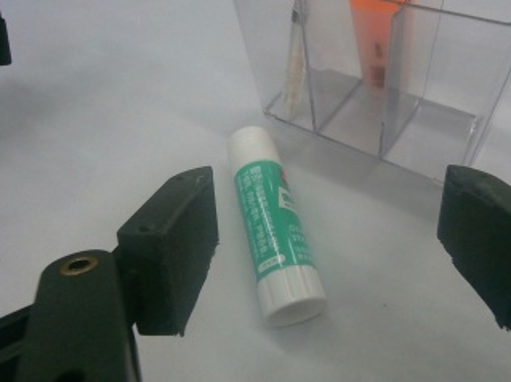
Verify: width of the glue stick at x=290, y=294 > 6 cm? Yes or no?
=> no
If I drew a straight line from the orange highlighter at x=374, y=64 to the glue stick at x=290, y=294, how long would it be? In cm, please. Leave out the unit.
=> 9.8
